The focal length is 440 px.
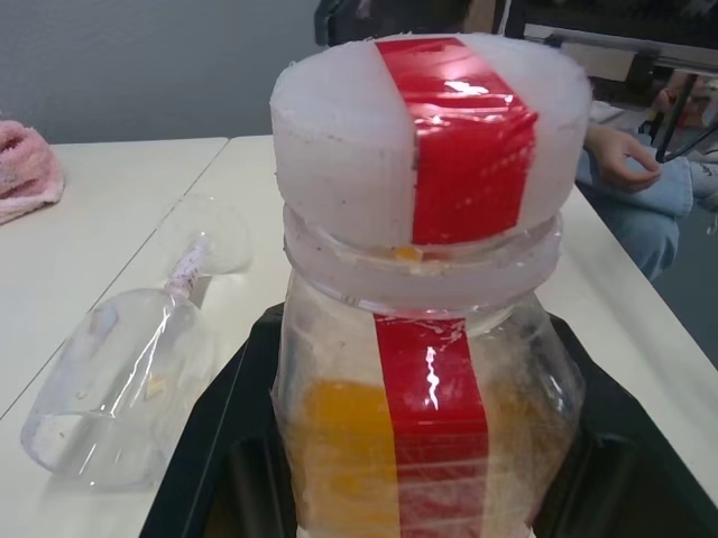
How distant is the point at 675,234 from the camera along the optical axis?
0.841 metres

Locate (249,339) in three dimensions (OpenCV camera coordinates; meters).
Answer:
(-0.019, 0.011, 0.073)

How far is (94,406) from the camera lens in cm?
17.2

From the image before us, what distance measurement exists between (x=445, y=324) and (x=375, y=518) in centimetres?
3.0

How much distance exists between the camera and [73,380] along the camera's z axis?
0.179m

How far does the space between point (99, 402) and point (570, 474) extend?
6.98 inches

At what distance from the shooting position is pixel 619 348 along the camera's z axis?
0.870 ft

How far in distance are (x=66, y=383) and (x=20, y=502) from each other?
72 millimetres

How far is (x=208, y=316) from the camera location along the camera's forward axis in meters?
0.296

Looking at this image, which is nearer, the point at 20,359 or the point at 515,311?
the point at 515,311

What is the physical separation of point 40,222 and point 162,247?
0.160 metres

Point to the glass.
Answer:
(130,360)

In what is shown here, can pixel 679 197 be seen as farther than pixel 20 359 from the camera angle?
Yes

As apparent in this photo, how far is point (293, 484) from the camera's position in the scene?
64 millimetres

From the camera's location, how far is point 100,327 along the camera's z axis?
0.205 meters

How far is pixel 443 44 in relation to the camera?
0.213 feet

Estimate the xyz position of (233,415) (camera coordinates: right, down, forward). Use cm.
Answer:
(-1.8, 2.0, 6.0)

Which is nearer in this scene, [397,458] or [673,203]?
[397,458]
